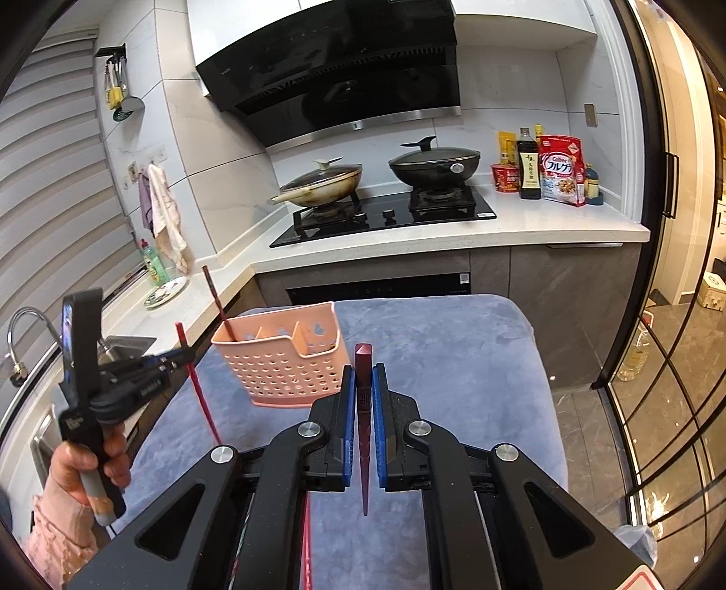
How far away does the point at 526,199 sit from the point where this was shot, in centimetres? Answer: 85.3
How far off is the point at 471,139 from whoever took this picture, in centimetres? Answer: 100.3
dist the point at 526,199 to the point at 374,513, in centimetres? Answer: 103.8
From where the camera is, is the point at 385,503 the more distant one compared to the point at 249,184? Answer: No
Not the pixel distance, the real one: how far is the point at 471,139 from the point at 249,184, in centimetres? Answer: 98.4
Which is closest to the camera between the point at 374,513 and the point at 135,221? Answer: point at 374,513
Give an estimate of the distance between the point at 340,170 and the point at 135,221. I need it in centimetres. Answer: 90.1
